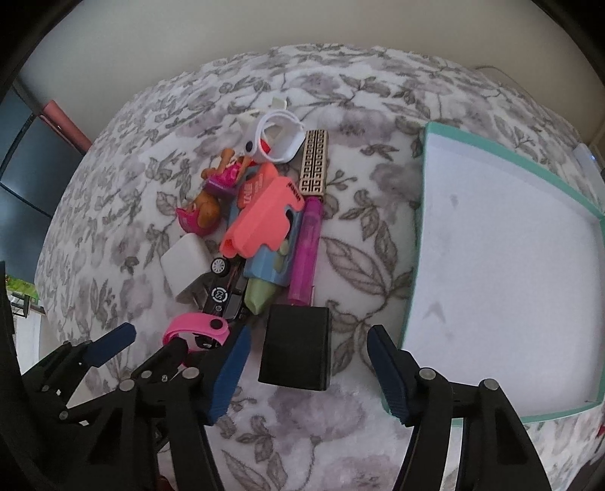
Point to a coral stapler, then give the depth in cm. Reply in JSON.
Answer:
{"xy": [265, 219], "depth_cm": 14.1}

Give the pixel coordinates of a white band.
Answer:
(280,136)

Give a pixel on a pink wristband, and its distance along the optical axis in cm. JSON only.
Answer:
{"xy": [197, 327], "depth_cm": 13.2}

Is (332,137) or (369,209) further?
(332,137)

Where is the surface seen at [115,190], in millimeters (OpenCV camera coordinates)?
(-312, -123, 269)

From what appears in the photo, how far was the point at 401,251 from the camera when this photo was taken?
0.166 metres

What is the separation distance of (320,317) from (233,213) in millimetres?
109

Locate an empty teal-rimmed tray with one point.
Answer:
[424,234]

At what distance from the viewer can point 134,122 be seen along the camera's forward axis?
1.155 feet

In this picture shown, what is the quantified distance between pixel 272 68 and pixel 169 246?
33.8cm

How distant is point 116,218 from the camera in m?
0.247

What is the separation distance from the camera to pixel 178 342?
0.440 feet

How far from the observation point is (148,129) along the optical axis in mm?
315

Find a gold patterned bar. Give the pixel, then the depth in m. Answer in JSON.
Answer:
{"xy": [314, 162], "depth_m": 0.187}

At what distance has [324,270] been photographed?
173mm

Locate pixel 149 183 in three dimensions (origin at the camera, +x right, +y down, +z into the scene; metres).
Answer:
(-0.212, -0.112, 0.248)

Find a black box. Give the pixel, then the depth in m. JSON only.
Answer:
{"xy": [297, 348], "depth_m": 0.132}

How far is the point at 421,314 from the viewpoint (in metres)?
0.148

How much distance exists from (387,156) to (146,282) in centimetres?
27.1

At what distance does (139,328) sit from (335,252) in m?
0.207

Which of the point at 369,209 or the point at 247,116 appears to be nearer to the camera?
the point at 369,209

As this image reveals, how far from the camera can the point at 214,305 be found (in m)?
0.147

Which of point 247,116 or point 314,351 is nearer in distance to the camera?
point 314,351
